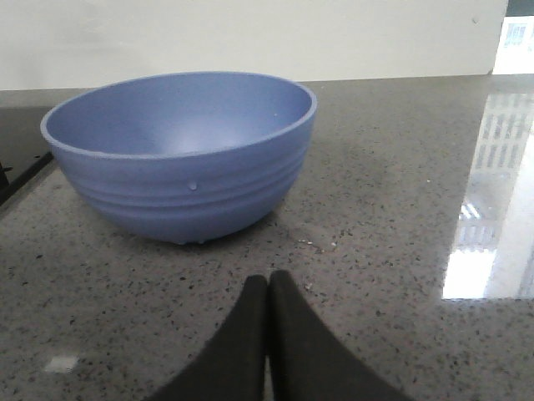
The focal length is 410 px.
> In the eye-in-hand camera, how far vertically is the light blue bowl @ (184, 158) from the gripper's approach line? Tell me briefly.
Looks like 0.024m up.
